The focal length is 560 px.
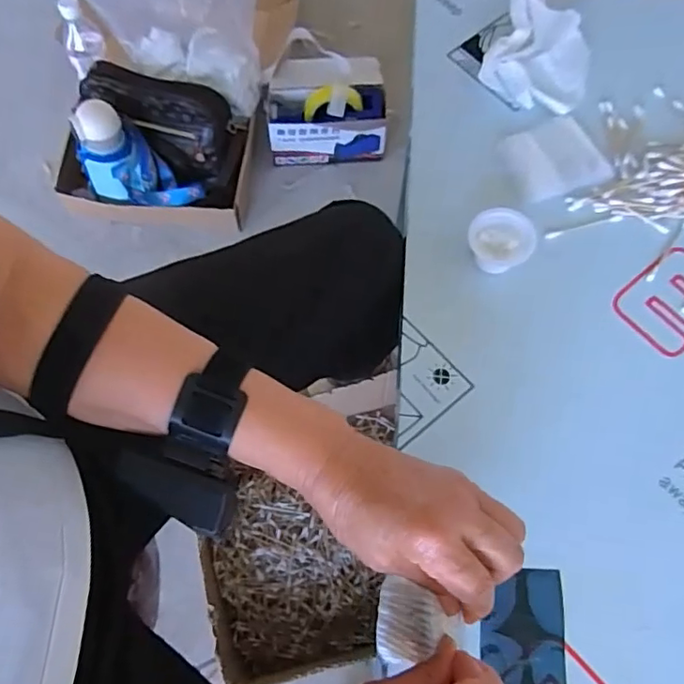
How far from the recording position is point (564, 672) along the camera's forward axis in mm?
372

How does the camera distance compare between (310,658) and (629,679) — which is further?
(310,658)

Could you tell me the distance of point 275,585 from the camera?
721 mm

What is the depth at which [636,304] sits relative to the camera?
0.492 meters

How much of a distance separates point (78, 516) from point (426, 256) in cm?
37.6

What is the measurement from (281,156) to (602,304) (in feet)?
2.540

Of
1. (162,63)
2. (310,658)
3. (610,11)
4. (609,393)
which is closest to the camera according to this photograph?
(609,393)

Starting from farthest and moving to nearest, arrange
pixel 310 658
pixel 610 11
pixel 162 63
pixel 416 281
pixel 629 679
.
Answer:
pixel 162 63, pixel 310 658, pixel 610 11, pixel 416 281, pixel 629 679

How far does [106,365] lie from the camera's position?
0.944 feet

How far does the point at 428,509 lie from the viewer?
28.5 centimetres

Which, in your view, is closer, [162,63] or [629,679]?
[629,679]

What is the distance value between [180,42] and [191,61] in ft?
0.146

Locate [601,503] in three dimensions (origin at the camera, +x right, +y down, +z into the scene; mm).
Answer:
(202, 130, 433)

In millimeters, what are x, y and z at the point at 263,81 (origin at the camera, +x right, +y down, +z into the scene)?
(-149, -467, 1117)

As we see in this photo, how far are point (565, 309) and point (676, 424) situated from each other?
12.8 cm

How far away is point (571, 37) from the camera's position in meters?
0.574

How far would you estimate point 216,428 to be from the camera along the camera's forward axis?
0.296 metres

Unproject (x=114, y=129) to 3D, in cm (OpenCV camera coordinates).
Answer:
(-36.3, -32.5, 93.6)

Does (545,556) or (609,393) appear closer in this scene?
(545,556)

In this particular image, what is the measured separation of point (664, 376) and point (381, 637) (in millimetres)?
311

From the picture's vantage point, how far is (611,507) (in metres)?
0.429

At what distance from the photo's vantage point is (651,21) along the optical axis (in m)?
0.642

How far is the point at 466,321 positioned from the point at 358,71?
0.729m
